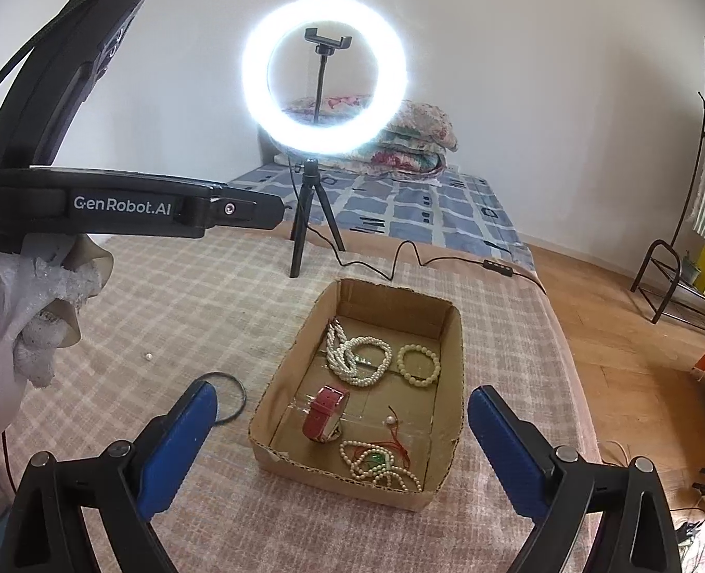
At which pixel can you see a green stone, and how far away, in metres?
(376, 458), 0.274 metres

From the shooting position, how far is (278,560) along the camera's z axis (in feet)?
0.614

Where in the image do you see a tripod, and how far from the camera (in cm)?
(299, 229), 54.3 cm

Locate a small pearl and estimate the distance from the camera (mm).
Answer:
[148,357], 350 mm

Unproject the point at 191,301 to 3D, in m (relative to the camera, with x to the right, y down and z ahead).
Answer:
(-0.251, 0.022, 0.455)

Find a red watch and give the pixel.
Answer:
(324, 414)

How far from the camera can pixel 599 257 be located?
156.6 cm

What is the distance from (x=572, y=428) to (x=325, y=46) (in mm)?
616

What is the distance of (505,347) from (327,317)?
265 mm

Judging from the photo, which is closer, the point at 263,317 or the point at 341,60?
the point at 263,317

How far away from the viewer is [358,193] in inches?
39.72

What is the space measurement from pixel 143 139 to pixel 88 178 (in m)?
0.788

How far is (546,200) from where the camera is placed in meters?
1.518

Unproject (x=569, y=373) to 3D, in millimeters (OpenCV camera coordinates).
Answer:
(328, 129, 388)

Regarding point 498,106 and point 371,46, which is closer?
point 371,46

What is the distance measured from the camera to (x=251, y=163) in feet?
3.943

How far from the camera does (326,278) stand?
54.5 cm

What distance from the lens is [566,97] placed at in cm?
118.0

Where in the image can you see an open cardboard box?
(389, 302)

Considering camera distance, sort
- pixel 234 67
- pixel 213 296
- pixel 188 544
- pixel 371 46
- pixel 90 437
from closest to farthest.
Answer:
pixel 188 544, pixel 90 437, pixel 371 46, pixel 213 296, pixel 234 67

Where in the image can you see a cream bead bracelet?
(419,365)

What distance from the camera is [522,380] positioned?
37.5 centimetres

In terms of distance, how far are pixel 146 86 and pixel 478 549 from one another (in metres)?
1.032
